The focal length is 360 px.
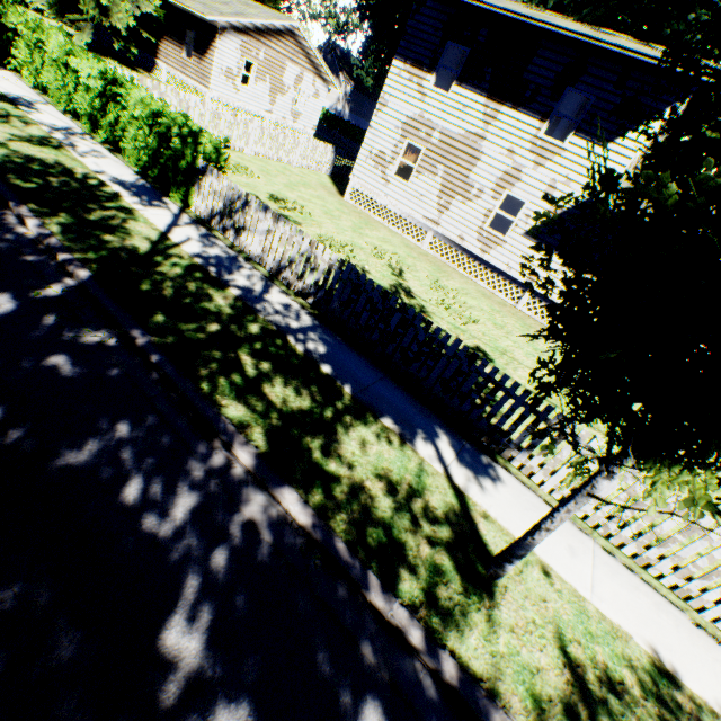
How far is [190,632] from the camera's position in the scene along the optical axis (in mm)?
2760

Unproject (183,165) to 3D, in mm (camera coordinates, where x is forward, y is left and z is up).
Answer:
(8641, 4253, 4685)

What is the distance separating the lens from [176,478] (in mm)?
3656

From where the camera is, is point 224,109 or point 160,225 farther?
point 224,109

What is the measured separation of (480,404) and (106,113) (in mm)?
12172

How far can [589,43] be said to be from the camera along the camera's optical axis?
426 inches

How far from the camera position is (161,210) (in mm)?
8289

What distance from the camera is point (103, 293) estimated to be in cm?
522

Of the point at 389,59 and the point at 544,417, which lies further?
the point at 389,59

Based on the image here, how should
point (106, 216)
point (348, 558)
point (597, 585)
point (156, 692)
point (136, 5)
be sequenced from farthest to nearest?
1. point (136, 5)
2. point (106, 216)
3. point (597, 585)
4. point (348, 558)
5. point (156, 692)

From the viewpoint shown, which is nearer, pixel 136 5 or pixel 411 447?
pixel 411 447

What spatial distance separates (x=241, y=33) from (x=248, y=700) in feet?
100

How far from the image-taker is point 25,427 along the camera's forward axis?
3.45 m

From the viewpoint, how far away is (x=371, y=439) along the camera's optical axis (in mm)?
5086

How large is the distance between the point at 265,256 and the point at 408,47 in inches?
516

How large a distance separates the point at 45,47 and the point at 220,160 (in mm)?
7394

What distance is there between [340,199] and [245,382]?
15.5m

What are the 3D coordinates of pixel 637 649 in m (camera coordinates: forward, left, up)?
(4.14, -3.17, -3.32)

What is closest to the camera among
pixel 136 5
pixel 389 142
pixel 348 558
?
pixel 348 558

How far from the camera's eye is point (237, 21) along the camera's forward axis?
2159 cm

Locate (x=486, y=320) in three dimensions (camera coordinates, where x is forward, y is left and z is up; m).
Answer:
(12.02, -4.19, 1.33)

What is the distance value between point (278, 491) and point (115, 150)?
38.6 feet

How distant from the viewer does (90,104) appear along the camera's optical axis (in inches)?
391
